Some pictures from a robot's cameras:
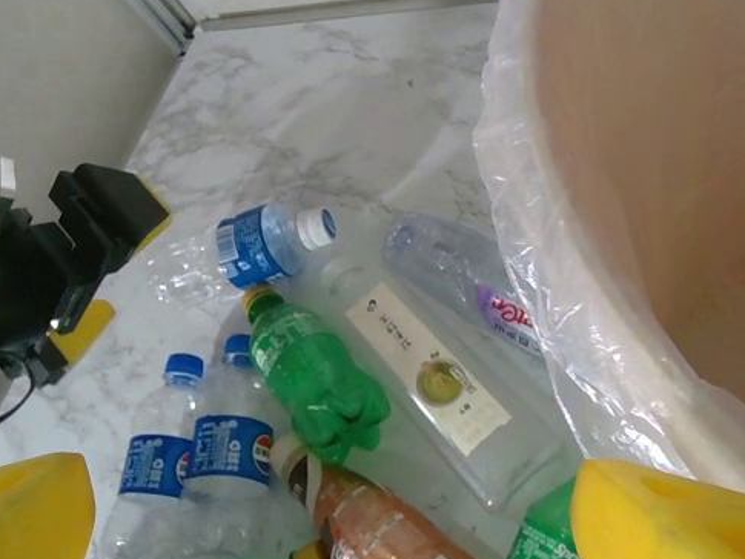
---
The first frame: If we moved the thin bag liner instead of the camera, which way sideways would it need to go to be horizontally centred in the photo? left
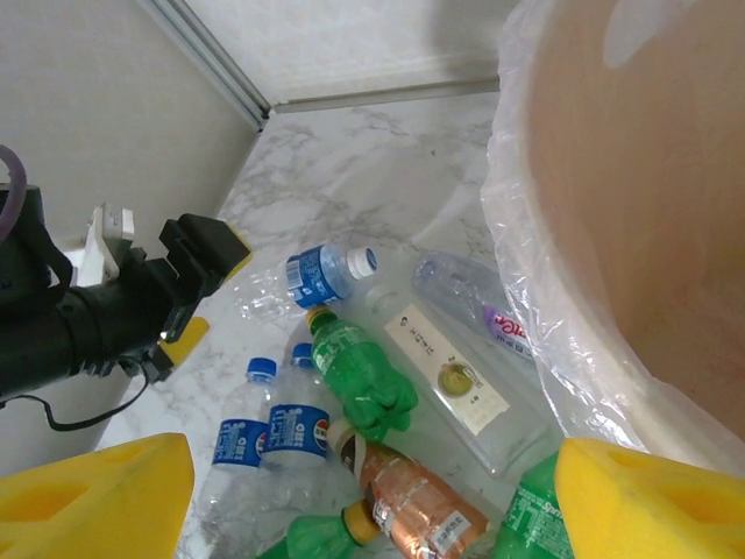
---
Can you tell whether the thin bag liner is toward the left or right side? right
